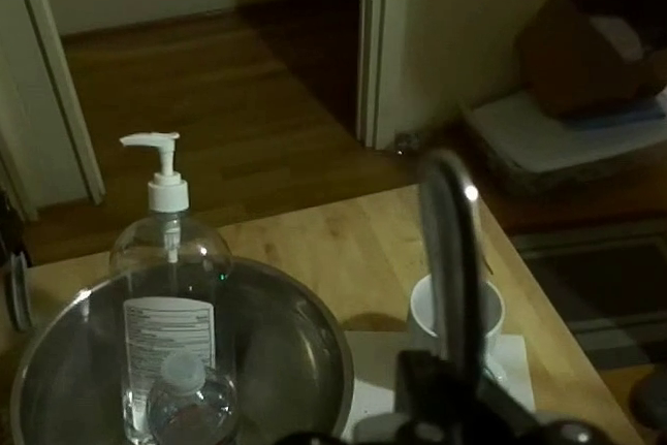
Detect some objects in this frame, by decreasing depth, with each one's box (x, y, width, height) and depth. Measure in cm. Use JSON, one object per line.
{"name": "white paper sheet", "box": [344, 331, 191, 108], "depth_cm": 73.9}
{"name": "clear pump bottle", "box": [109, 133, 124, 312], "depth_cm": 59.0}

